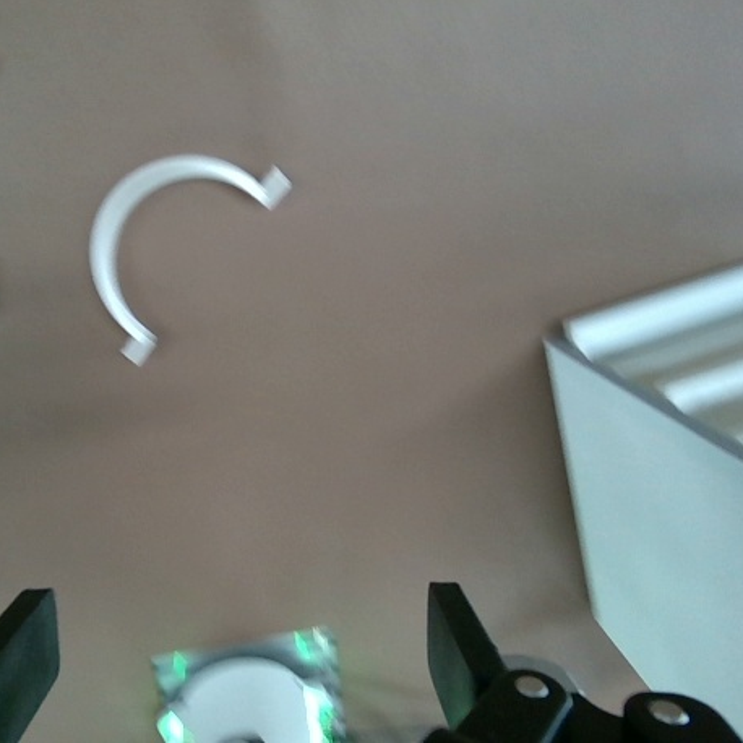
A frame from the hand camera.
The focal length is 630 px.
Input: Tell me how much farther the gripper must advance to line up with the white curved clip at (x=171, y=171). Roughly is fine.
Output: Around 36 centimeters to go.
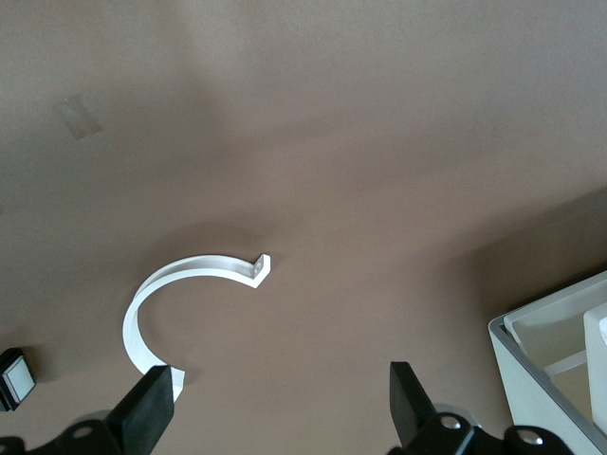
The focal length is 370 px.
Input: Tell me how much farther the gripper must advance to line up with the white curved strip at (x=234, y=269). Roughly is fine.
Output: Around 19 centimeters to go.
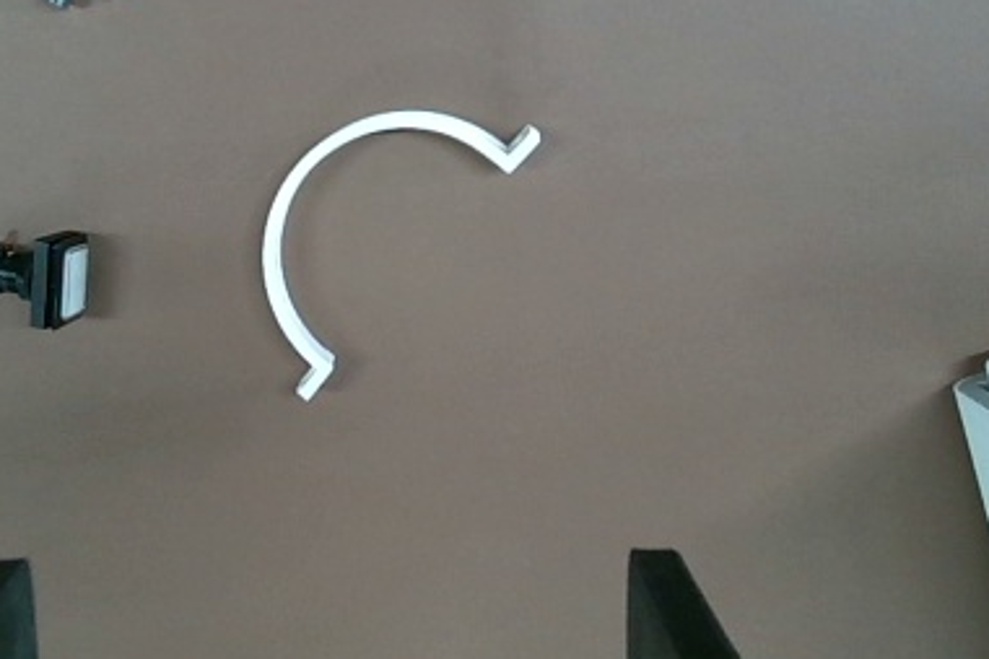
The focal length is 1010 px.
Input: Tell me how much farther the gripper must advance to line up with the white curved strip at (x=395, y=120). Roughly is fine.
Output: Around 41 centimeters to go.
